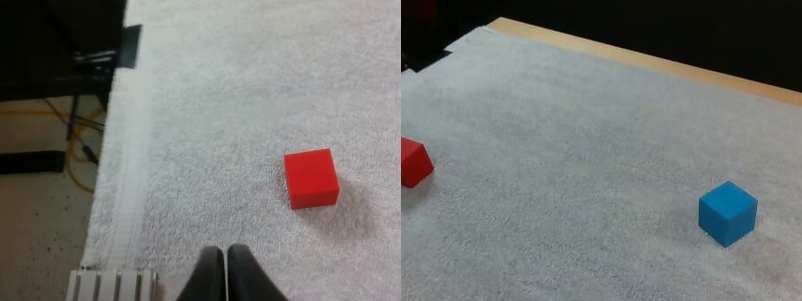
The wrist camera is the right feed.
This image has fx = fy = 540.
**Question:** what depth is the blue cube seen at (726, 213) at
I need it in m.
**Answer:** 0.511 meters

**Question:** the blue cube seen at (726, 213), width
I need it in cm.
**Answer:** 5.5 centimeters

